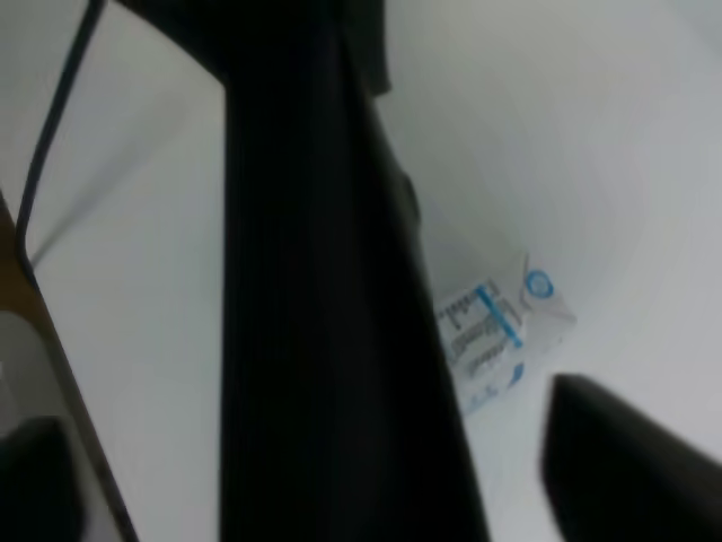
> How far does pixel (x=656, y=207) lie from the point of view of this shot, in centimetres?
Approx. 37.8 cm
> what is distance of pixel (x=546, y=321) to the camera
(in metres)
Approx. 0.296 m
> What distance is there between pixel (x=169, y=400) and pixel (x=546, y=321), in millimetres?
Approx. 197 mm
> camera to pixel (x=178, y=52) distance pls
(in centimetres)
Approx. 43.6 cm
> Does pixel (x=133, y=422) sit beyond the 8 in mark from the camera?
Yes
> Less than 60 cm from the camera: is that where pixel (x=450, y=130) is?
Yes
